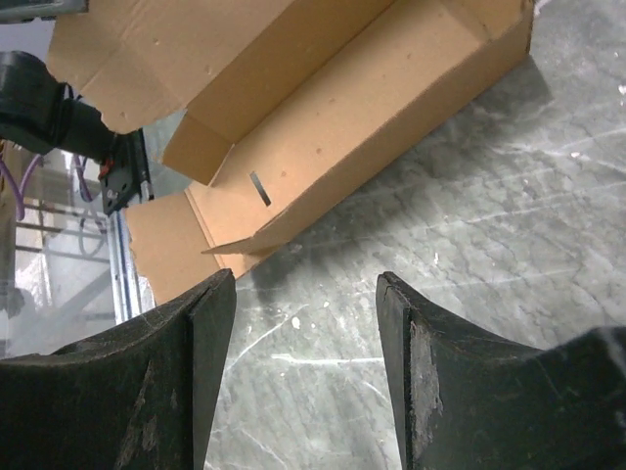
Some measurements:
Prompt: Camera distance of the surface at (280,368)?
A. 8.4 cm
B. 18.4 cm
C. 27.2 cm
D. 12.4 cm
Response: C. 27.2 cm

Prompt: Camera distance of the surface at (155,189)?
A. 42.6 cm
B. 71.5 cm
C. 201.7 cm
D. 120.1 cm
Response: A. 42.6 cm

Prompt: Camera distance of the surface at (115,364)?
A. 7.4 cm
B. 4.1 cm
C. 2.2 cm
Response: A. 7.4 cm

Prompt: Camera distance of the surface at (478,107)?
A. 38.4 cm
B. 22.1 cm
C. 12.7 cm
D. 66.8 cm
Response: B. 22.1 cm

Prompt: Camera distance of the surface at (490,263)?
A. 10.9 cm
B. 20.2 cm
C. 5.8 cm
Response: B. 20.2 cm

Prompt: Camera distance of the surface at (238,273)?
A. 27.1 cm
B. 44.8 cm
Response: A. 27.1 cm

